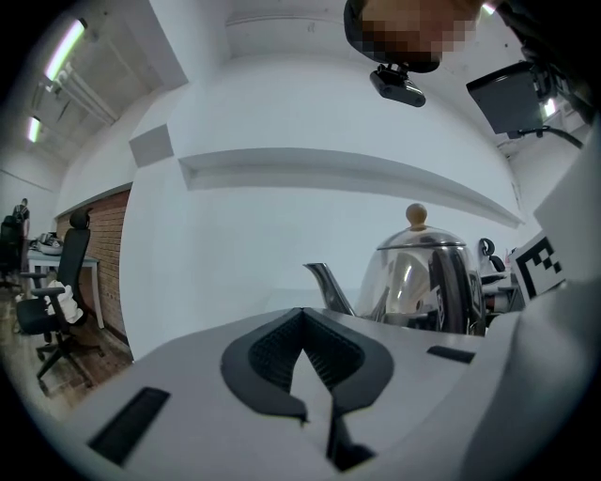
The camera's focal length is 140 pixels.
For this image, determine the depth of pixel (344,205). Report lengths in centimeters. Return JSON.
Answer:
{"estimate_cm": 81.6}
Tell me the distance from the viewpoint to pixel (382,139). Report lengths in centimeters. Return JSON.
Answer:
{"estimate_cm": 71.6}
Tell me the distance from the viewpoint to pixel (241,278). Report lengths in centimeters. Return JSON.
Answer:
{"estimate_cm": 75.0}
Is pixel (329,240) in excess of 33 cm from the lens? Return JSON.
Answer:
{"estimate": true}
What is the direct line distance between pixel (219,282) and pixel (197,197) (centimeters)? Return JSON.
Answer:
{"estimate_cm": 55.2}
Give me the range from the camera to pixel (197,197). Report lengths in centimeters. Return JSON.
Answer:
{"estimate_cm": 77.3}
